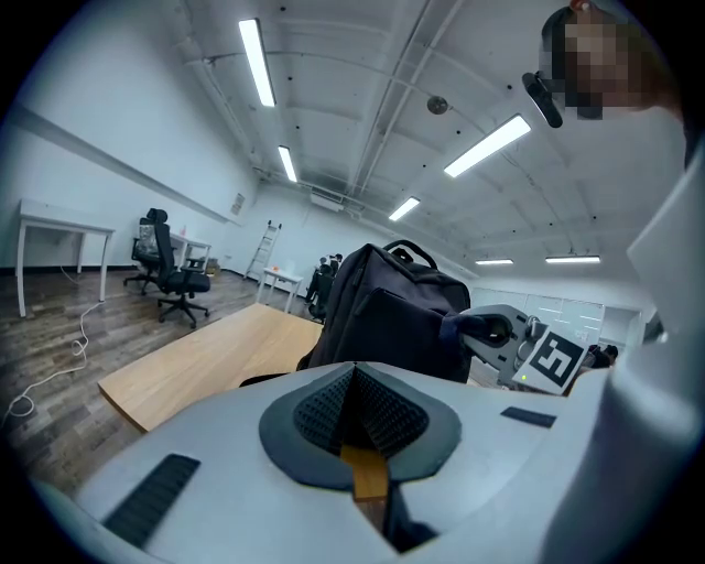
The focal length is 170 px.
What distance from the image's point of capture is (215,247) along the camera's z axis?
3.607 metres

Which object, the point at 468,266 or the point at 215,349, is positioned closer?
the point at 215,349

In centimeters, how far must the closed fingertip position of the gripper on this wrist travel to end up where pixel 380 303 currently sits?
14.0

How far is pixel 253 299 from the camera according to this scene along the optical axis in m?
3.186

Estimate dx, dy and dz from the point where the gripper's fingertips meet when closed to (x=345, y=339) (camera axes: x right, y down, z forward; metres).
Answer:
(-0.020, 0.032, 0.124)

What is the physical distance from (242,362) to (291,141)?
163.33 inches

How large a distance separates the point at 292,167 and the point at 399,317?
3.881m

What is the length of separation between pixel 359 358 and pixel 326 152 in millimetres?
4135

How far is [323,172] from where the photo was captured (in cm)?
390.4

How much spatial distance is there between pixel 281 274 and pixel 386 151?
3018mm

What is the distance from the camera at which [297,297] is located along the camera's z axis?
452.8 cm

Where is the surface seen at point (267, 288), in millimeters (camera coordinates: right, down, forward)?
(-2407, 193, 4341)

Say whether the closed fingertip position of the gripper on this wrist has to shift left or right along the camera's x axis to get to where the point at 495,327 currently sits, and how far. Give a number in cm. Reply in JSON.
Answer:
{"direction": "right", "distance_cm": 21.7}

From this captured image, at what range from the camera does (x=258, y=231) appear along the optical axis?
14.778 feet

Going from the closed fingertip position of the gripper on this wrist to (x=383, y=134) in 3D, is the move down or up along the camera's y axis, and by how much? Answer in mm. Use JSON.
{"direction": "up", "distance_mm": 2549}

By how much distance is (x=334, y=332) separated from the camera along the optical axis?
0.256m

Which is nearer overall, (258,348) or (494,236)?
(258,348)

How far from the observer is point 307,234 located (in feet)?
15.589

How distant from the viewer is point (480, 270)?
17.375 ft

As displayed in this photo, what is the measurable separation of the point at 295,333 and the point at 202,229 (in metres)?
4.106

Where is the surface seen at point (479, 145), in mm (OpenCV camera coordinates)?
(1332, -1432, 1211)

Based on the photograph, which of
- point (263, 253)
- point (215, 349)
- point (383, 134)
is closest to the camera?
point (215, 349)

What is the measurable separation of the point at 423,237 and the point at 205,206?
5877 millimetres

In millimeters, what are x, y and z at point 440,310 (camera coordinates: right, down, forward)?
(156, 52, 279)

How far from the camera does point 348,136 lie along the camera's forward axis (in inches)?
98.48

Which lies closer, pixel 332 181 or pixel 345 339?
pixel 345 339

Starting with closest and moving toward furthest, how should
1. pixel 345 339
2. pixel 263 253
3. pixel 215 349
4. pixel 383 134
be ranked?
1. pixel 345 339
2. pixel 215 349
3. pixel 383 134
4. pixel 263 253
